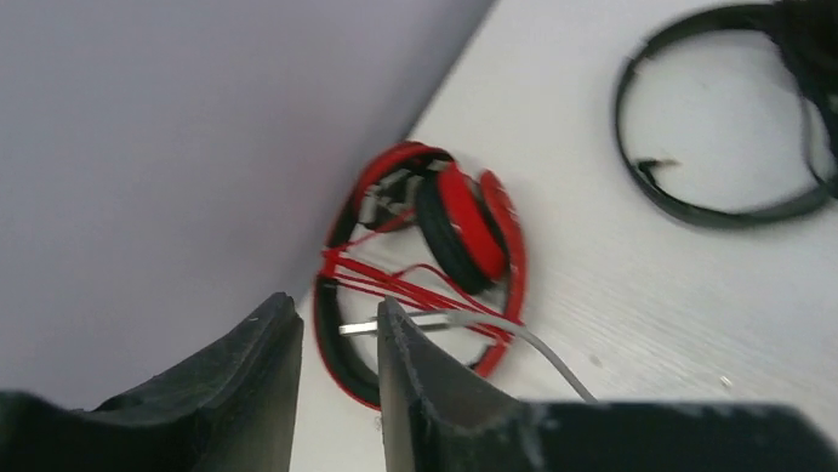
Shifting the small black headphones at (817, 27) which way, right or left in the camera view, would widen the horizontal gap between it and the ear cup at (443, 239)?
Right.
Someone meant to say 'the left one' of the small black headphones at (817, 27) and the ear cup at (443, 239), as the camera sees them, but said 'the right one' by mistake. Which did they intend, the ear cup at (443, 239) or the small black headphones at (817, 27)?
The ear cup.
